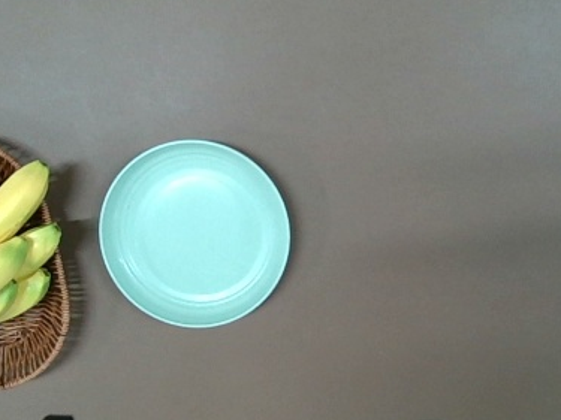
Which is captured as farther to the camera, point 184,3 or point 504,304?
point 504,304

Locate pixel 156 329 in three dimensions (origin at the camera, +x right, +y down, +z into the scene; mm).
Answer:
(-139, 134, 644)

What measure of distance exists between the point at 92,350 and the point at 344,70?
0.414m

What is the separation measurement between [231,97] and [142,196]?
0.456 feet

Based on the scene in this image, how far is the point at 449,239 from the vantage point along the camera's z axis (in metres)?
0.616

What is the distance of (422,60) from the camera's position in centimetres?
58.9

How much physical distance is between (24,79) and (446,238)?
471 millimetres

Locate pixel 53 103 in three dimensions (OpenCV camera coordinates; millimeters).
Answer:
(-236, -110, 606)

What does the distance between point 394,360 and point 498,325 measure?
4.76 inches

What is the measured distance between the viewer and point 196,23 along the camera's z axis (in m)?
0.589

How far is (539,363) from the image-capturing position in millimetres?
634

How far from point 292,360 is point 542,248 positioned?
0.973 feet

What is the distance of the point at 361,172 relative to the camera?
60.9 cm

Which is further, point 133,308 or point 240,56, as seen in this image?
point 133,308

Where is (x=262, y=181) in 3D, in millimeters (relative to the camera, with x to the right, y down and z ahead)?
(-18, -29, 595)

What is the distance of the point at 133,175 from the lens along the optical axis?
0.602 m

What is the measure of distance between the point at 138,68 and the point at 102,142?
0.283 feet

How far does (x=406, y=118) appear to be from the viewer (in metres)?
0.598

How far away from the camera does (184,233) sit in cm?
62.1

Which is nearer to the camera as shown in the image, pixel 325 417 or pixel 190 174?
pixel 190 174

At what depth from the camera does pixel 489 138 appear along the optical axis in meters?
0.598
